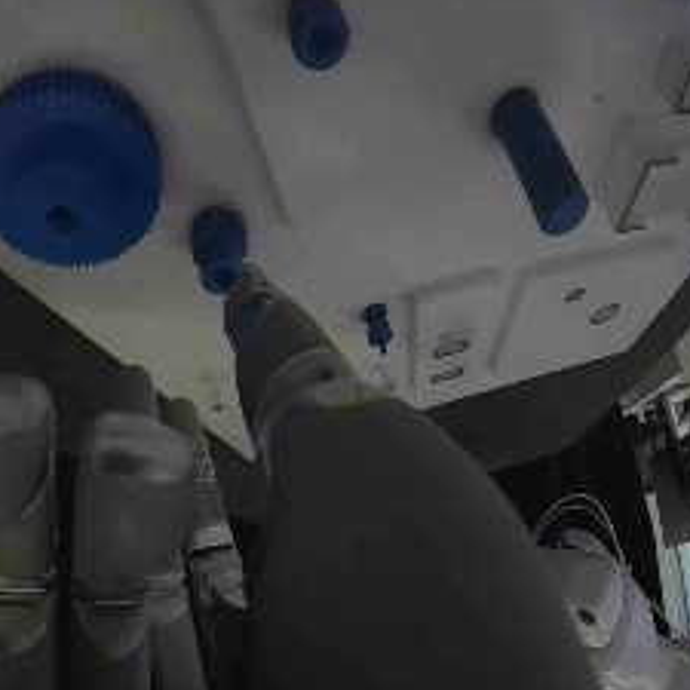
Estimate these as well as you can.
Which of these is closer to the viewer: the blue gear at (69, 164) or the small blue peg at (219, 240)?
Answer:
The blue gear
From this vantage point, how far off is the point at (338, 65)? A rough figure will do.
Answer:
108 mm
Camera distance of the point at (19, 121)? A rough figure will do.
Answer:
88 mm
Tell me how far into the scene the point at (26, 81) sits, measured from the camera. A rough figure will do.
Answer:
89 mm
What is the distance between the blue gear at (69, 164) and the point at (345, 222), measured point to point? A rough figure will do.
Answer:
98 mm
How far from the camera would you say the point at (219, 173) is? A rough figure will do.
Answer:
141 mm
